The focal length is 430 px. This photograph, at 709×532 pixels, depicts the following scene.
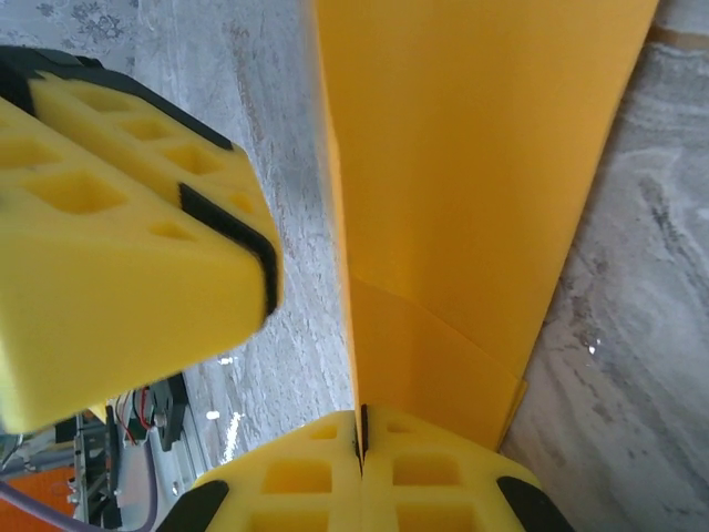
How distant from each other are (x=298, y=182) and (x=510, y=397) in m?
0.101

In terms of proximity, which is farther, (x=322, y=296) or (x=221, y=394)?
(x=221, y=394)

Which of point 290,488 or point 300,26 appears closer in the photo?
point 290,488

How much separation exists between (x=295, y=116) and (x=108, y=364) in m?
0.111

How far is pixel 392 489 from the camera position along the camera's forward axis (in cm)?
6.1

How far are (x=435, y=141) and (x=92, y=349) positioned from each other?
69mm

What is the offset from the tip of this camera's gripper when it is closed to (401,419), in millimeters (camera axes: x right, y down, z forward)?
(8, -6, -11)

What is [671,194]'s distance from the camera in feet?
0.192

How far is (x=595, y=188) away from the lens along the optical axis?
0.220 feet

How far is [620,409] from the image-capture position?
65 millimetres

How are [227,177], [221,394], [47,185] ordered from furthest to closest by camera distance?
[221,394]
[227,177]
[47,185]

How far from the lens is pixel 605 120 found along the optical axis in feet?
0.209

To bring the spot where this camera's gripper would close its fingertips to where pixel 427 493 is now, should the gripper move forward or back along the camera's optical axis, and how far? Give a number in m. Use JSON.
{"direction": "back", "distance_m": 0.034}

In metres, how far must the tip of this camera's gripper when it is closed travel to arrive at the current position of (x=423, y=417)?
0.014

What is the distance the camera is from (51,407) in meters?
0.063

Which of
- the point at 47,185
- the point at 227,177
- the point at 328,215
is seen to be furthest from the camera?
the point at 328,215

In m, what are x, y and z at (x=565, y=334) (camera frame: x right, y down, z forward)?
(0.035, 0.011, 0.072)

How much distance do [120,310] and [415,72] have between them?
0.229 ft

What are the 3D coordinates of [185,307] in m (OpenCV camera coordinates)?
(-0.026, 0.006, 0.065)

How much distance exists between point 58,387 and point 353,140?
0.077 m

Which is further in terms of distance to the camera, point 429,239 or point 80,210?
point 429,239

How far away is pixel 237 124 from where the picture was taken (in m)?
0.200

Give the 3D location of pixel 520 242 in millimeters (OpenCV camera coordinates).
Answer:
(28, -4, 75)

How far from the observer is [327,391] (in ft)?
0.453

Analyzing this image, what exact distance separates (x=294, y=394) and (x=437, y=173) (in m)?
0.105

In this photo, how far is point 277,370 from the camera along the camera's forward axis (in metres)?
0.170

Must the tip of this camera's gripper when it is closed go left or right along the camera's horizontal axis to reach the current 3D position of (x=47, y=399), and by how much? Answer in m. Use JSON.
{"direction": "left", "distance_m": 0.046}
